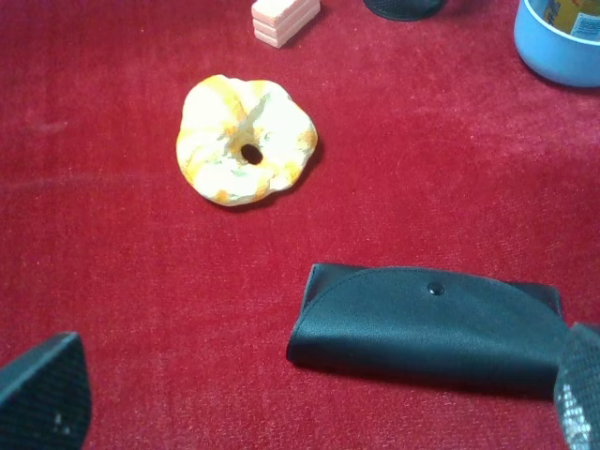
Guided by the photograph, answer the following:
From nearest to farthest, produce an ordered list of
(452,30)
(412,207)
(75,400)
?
1. (75,400)
2. (412,207)
3. (452,30)

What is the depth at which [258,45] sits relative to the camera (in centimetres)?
51.0

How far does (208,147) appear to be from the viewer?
406 mm

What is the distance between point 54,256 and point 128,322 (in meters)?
0.079

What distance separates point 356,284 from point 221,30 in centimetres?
29.6

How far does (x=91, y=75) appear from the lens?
49.7 centimetres

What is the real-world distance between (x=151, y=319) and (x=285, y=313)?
89mm

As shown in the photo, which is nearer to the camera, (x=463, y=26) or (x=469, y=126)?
(x=469, y=126)

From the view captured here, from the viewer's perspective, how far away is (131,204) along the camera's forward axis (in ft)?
1.398

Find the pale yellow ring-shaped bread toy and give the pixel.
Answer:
(246, 141)

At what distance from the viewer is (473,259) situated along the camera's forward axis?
39.4 cm

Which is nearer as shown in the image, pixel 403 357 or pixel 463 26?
pixel 403 357

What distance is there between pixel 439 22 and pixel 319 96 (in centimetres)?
13.9

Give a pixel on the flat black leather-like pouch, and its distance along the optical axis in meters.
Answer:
[427,323], 0.334 meters

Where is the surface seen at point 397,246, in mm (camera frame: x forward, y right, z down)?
(401, 65, 12)

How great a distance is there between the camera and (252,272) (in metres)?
0.394

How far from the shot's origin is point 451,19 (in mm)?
519

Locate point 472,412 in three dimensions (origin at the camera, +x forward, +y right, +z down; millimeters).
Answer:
(341, 99, 109)

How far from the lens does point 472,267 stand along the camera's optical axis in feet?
1.280
